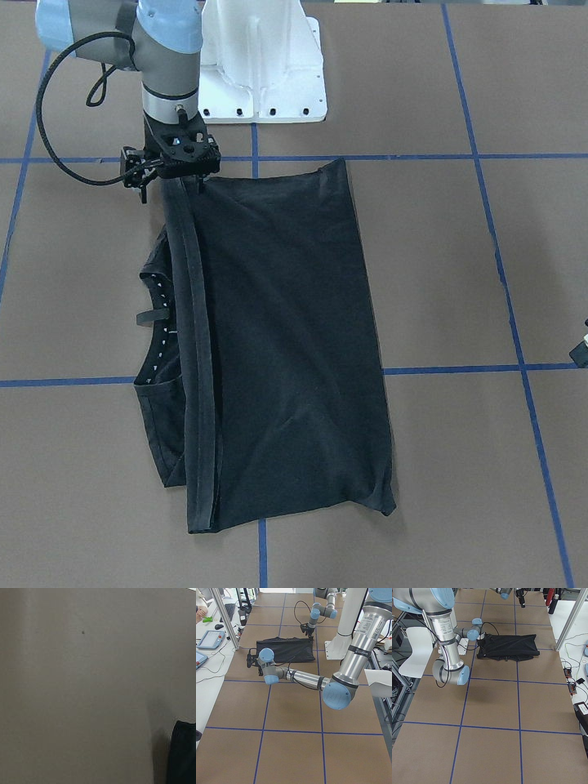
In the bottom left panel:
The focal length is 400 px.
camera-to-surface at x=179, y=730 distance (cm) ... 44.3
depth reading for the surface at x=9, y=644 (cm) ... 36.8
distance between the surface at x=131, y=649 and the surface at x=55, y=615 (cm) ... 10.2
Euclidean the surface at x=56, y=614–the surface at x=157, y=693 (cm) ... 15.1
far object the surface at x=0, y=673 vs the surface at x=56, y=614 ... surface at x=56, y=614
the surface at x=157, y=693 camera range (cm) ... 46.8
